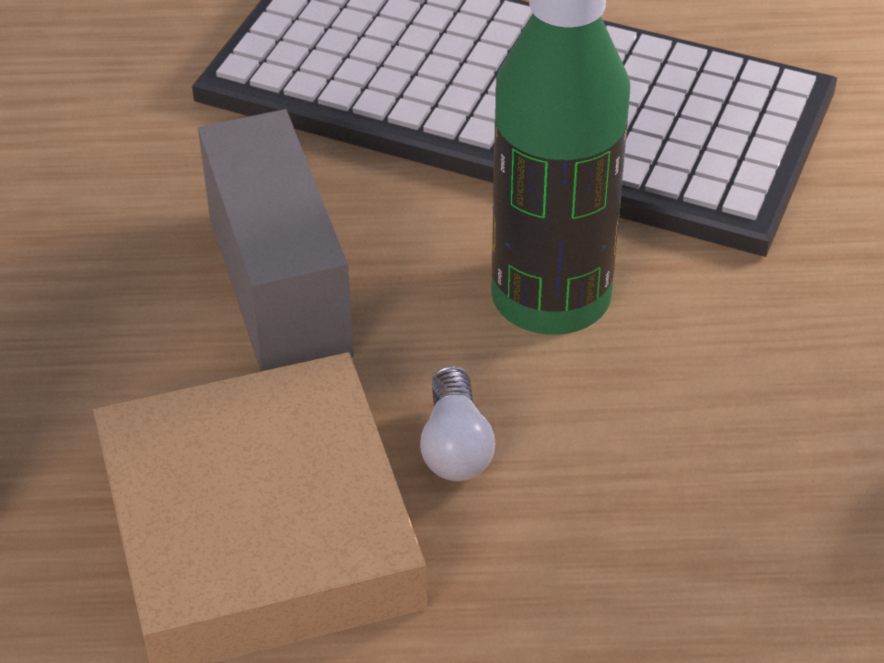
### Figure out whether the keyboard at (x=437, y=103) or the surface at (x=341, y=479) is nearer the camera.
The surface at (x=341, y=479) is closer.

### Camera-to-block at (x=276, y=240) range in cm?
That's 77.0 centimeters.

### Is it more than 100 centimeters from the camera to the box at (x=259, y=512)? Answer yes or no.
No

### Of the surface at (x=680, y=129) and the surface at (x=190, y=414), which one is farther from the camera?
It would be the surface at (x=680, y=129).

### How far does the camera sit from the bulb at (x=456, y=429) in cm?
Somewhere near 73.3 centimeters.

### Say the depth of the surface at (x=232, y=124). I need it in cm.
Maybe 82.3 centimeters.

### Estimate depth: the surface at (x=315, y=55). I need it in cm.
About 92.3 centimeters from the camera.

